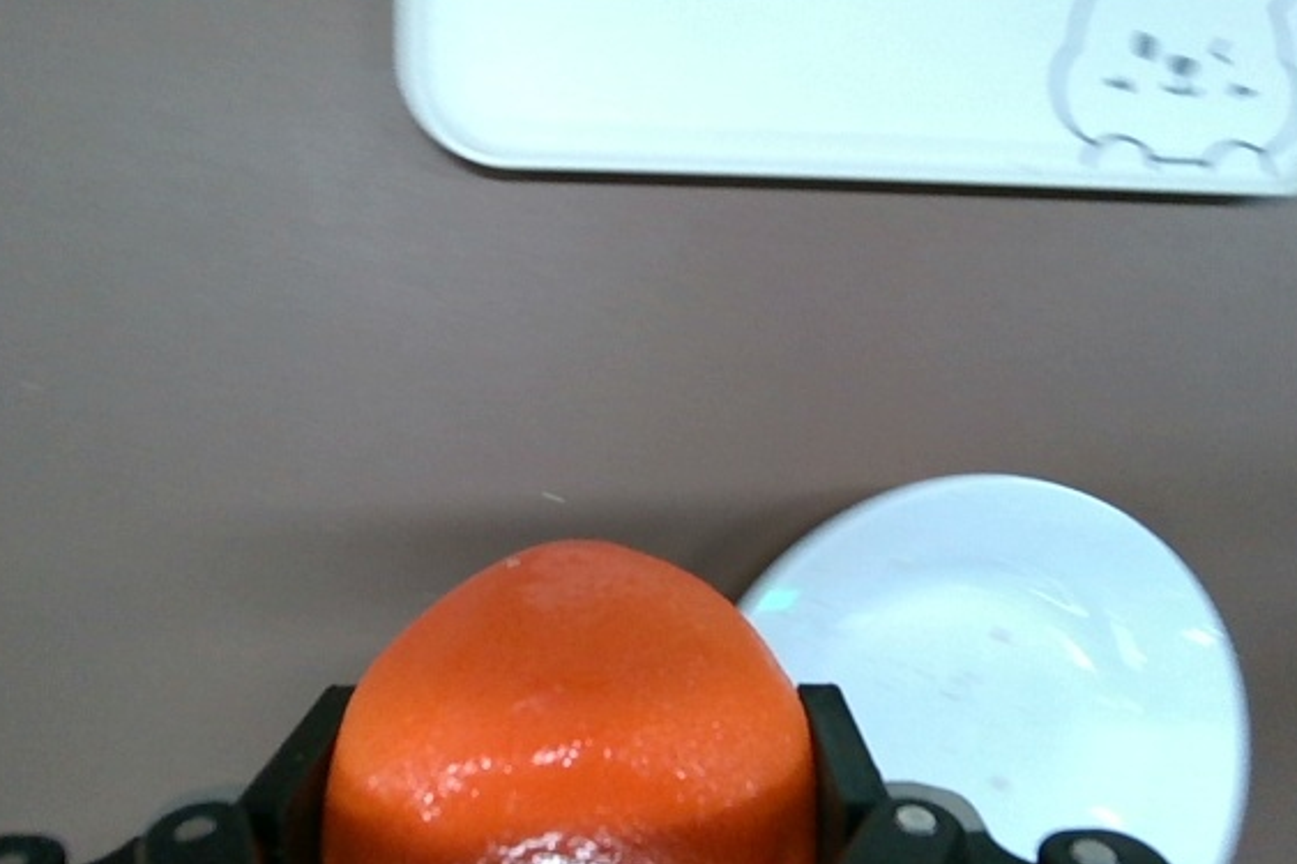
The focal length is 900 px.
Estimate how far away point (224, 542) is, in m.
0.30
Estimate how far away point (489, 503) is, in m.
0.32
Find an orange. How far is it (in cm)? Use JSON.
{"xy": [577, 745], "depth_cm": 12.4}
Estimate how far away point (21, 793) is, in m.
0.29
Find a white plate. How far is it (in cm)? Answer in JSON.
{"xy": [1033, 660], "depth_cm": 34.7}
